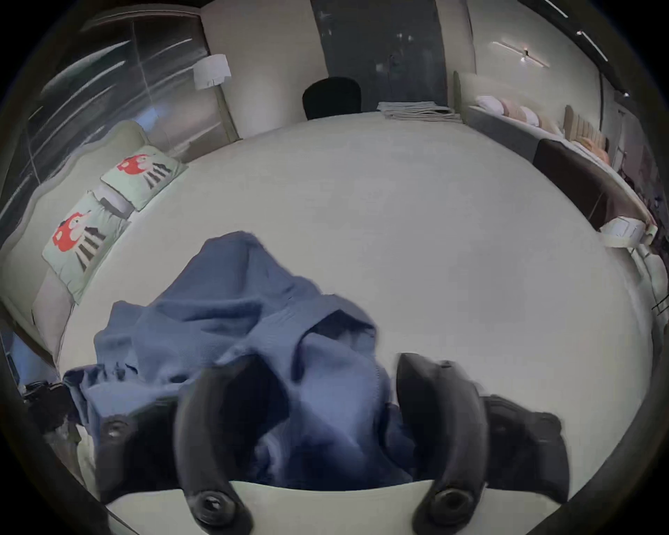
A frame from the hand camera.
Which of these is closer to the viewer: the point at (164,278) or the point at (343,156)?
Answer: Going with the point at (164,278).
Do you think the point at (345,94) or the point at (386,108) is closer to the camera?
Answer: The point at (386,108) is nearer the lens.
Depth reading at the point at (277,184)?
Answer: Estimated at 12.8 inches.
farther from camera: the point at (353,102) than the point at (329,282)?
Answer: Yes.
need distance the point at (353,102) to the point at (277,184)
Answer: roughly 57.0 inches
